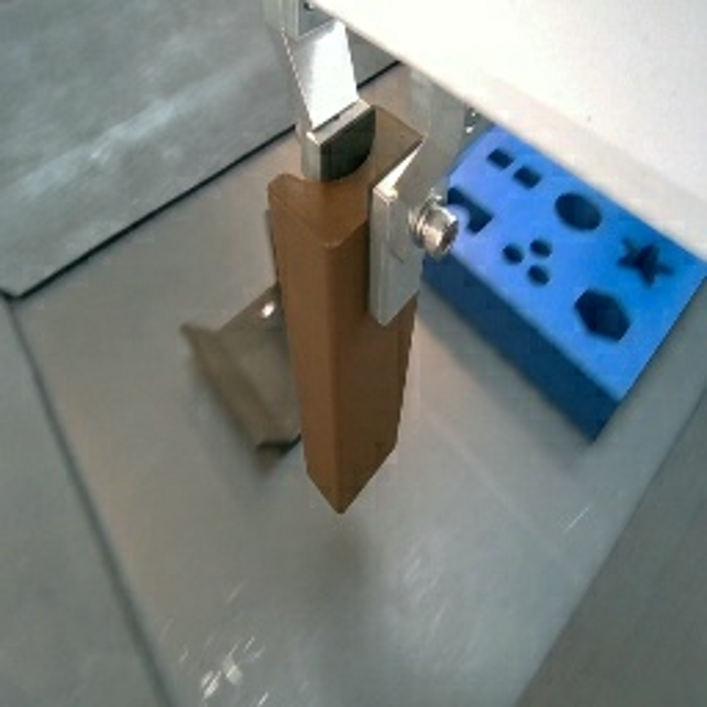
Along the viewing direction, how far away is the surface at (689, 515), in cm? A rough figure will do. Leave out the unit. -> 29
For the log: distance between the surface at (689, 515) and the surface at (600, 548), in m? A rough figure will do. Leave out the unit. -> 0.06
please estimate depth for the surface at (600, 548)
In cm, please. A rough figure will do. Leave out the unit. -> 31
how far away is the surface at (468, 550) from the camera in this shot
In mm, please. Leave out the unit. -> 314
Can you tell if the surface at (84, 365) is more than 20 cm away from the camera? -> yep
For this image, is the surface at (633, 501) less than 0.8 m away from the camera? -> yep
